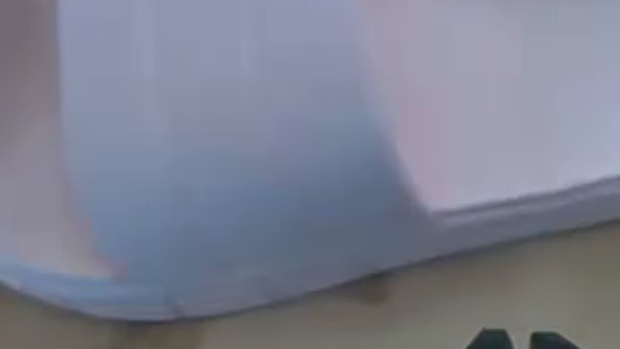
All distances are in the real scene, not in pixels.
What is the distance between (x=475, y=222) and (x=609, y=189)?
0.119ft

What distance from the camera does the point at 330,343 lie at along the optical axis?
7.39 inches

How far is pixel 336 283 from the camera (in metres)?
0.192

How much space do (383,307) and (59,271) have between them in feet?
0.255

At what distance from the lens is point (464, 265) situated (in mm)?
195

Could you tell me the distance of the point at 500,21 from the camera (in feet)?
0.681

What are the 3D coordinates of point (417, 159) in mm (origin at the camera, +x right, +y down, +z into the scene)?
(28, -4, 186)

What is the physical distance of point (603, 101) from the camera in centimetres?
18.8

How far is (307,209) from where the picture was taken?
170 millimetres

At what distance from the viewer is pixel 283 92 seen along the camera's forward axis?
0.547ft

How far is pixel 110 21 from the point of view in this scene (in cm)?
18.6

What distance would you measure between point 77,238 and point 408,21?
0.105 metres

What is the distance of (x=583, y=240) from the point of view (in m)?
0.195

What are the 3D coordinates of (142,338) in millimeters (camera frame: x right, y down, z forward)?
(-42, 42, 194)

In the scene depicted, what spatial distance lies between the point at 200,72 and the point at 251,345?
0.069m

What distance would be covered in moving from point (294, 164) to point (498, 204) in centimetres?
5.2

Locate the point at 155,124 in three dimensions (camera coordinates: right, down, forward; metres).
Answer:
(-0.033, -0.011, 0.172)

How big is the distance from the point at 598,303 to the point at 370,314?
0.204 ft

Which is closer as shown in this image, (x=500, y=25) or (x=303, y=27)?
(x=303, y=27)

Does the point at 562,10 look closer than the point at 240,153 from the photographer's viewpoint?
No
